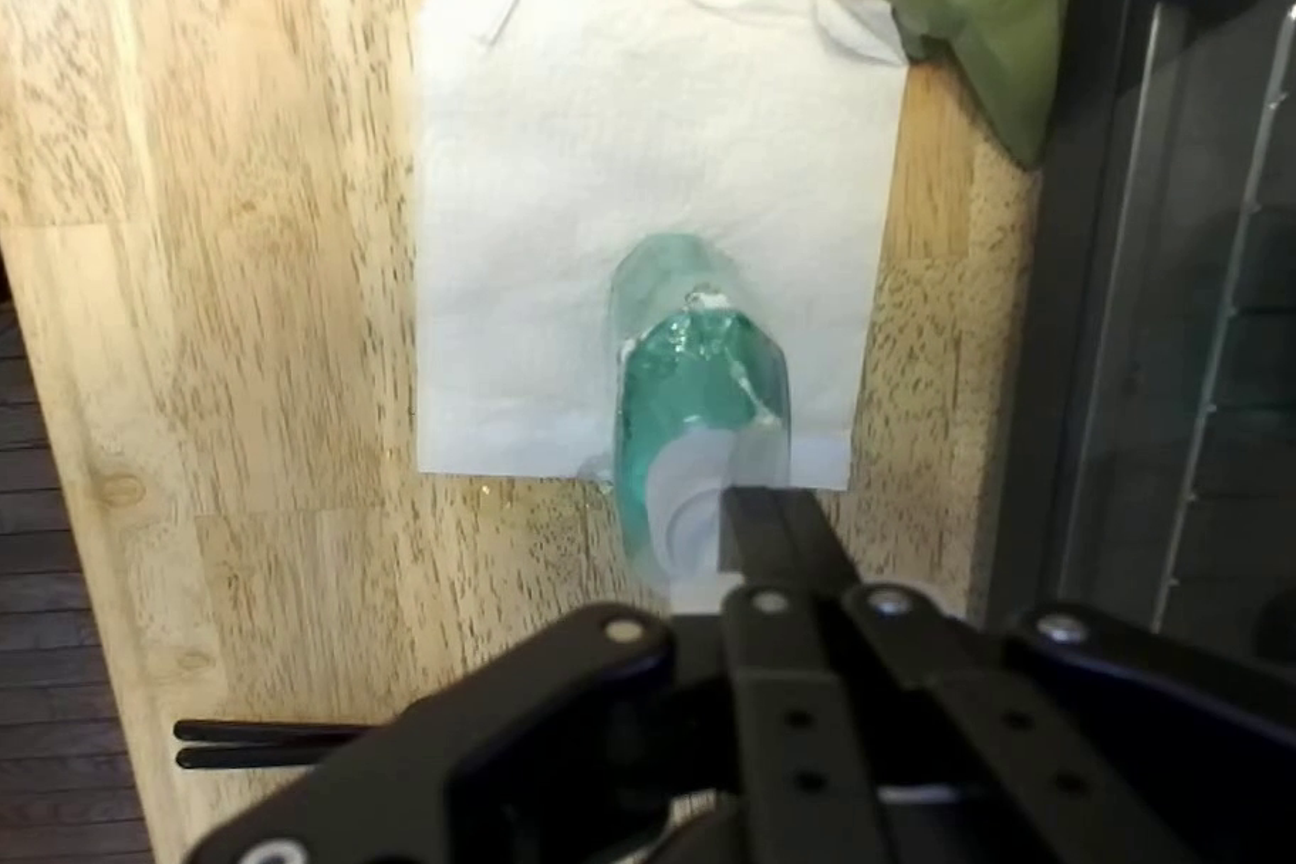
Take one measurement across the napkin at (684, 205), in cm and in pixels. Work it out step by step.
True span ≈ 14.3 cm
Opposite edges: (416, 195), (886, 213)
Apparent span = √((886 - 416)² + (213 - 195)²) = 470 px
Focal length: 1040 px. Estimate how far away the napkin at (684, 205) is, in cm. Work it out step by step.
Depth = focal length · true span / apparent span = 1040 · 14.3 / 470 = 31.6 cm
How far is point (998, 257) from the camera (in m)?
0.33
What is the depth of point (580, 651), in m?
0.12
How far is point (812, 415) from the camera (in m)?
0.34
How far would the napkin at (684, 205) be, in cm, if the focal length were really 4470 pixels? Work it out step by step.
Depth = focal length · true span / apparent span = 4470 · 14.3 / 470 = 136.0 cm
